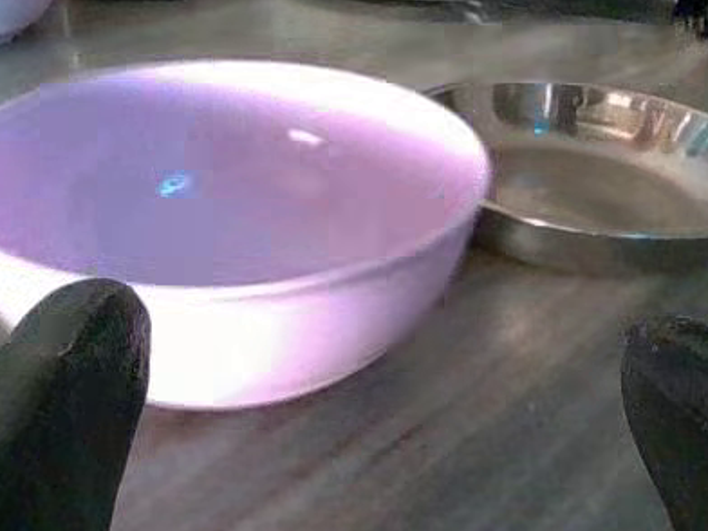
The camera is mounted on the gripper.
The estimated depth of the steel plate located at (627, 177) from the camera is 32.1 centimeters.
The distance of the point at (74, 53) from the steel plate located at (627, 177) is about 34.6 centimeters.
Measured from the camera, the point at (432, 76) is 45.7 centimeters away.
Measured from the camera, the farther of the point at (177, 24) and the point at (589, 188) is the point at (177, 24).
